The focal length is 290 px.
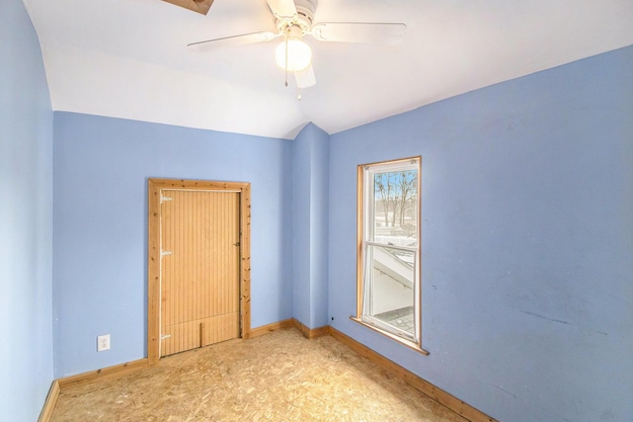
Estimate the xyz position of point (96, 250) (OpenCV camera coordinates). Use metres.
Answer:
(-1.96, 0.35, 2.54)

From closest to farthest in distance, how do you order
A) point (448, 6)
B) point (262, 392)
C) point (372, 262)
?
point (448, 6) < point (262, 392) < point (372, 262)

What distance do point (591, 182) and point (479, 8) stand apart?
1.14m

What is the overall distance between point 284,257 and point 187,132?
181 cm

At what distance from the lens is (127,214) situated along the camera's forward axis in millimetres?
2674

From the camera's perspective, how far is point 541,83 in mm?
1764

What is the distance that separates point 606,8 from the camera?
54.7 inches

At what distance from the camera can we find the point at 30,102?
1761 millimetres

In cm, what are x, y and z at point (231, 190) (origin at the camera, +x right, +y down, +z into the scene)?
(-96, -23, 322)

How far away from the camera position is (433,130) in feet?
7.72

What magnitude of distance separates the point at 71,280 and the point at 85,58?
5.94 ft

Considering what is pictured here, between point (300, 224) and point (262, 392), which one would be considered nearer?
point (262, 392)

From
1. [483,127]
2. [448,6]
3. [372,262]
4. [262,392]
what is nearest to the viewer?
[448,6]

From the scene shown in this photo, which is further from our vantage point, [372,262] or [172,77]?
[372,262]

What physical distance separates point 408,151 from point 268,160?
1.69m

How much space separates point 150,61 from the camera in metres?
2.24

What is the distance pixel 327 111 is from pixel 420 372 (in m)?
2.60

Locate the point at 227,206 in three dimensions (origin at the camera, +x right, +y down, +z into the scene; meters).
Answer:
(-1.01, -0.05, 3.24)

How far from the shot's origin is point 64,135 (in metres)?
2.43

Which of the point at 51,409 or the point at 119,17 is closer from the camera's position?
the point at 119,17

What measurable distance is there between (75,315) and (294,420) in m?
2.06

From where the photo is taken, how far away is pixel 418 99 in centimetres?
238

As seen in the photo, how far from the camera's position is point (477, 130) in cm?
207
